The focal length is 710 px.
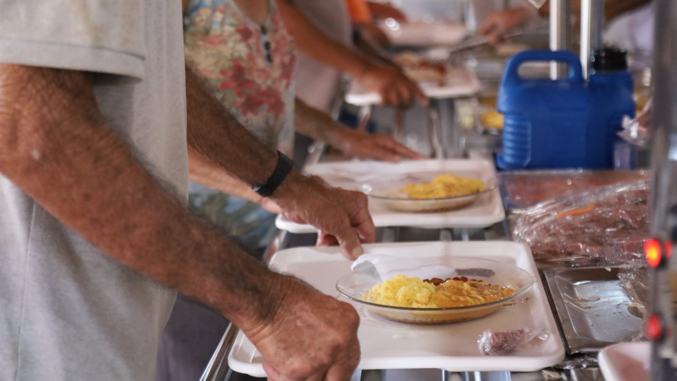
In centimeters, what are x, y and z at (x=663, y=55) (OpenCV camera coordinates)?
(22, -9, 48)

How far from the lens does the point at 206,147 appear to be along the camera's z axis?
1.22 m

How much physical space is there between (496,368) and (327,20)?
2411 millimetres

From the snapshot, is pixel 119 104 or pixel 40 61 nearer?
pixel 40 61

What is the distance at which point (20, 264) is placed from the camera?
2.78 feet

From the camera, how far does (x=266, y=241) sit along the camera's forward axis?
1.83 meters

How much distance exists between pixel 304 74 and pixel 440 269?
1.92 meters

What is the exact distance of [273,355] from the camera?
2.63ft

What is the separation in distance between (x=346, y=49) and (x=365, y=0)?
2.43m

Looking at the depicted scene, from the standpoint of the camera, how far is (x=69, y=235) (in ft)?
2.79

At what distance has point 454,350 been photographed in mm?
860

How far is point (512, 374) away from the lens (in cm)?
84

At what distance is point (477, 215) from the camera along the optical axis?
1.34m

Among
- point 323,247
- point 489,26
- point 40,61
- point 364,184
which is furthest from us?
point 489,26

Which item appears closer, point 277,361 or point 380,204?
point 277,361

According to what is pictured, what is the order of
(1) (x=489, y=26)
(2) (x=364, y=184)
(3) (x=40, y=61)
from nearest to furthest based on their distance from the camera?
1. (3) (x=40, y=61)
2. (2) (x=364, y=184)
3. (1) (x=489, y=26)

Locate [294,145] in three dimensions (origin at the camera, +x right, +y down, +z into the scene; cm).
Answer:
(-18, -18, 287)

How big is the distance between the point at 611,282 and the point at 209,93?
724mm

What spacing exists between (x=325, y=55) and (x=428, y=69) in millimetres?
754

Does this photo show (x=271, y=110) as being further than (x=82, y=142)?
Yes

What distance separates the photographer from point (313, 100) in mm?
2898

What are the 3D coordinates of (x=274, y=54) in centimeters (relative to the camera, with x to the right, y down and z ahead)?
(-16, -35, 181)

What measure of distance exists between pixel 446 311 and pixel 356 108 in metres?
2.23
